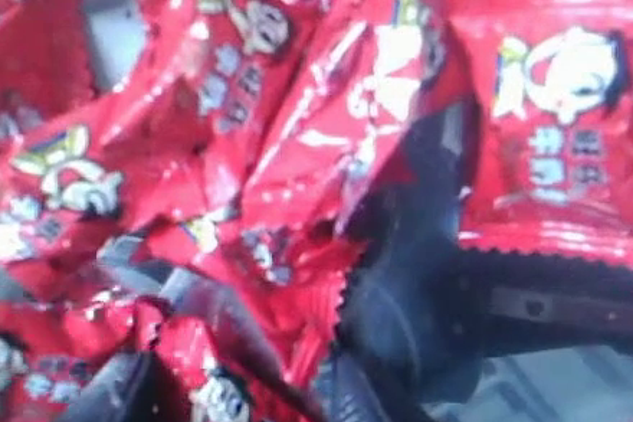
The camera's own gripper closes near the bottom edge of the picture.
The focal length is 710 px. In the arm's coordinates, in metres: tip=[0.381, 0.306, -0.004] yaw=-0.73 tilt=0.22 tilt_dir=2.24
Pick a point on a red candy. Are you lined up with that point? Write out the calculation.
Red candy: at (561, 48)
Where the gripper would land: (248, 400)
Gap right in the image: about 0.040 m
Gap up in the image: about 0.060 m
Image right, in the arm's axes = (cos(yaw), sin(yaw)) = (cos(-0.73), sin(-0.73)) = (0.745, -0.667)
Image up, in the arm's axes = (-sin(yaw), cos(yaw)) = (0.667, 0.745)
Move = gap right * image right + gap up * image up = 0.040 * (0.745, -0.667) + 0.060 * (0.667, 0.745) = (0.070, 0.018) m
Target = tip + move = (0.381, 0.306) + (0.070, 0.018) = (0.451, 0.324) m
Distance to move = sqrt(0.070^2 + 0.018^2) = 0.072 m
Lined up (within 0.02 m)? 0.072 >= 0.02, so no
